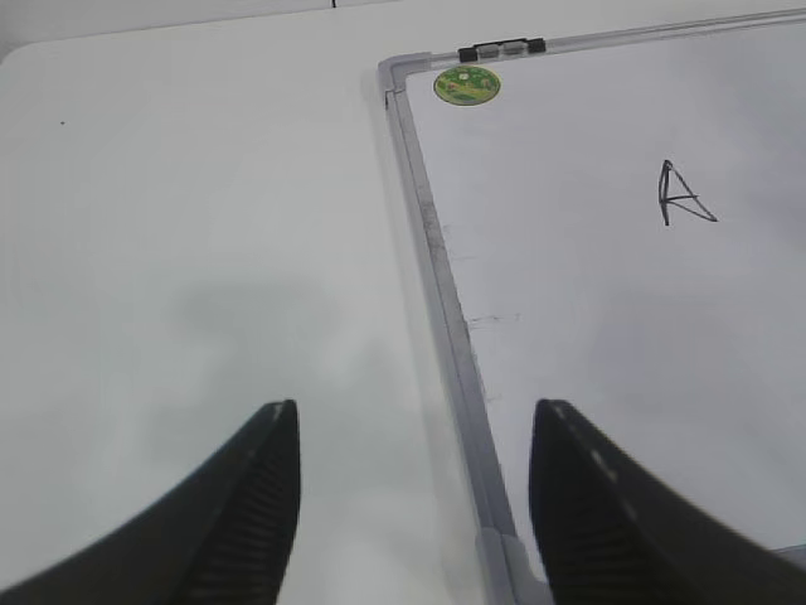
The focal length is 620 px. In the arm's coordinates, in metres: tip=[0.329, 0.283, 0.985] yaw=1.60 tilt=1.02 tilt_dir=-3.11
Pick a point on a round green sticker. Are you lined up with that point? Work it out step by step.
Round green sticker: pixel (466, 87)
Going straight down, the gripper lands: below the image
Gap right in the image: about 0.043 m
Gap up in the image: about 0.387 m
Image right, in the arm's axes = (cos(yaw), sin(yaw)) = (cos(1.60), sin(1.60)) = (-0.029, 1.000)
Image up, in the arm's axes = (-sin(yaw), cos(yaw)) = (-1.000, -0.029)
Move = gap right * image right + gap up * image up = 0.043 * (-0.029, 1.000) + 0.387 * (-1.000, -0.029) = (-0.388, 0.032) m
Goal = tip + move = (0.329, 0.283) + (-0.388, 0.032) = (-0.059, 0.315) m
Length of the move = sqrt((-0.388)^2 + 0.032^2) = 0.389 m
Lined up (within 0.02 m)? 0.389 >= 0.02, so no
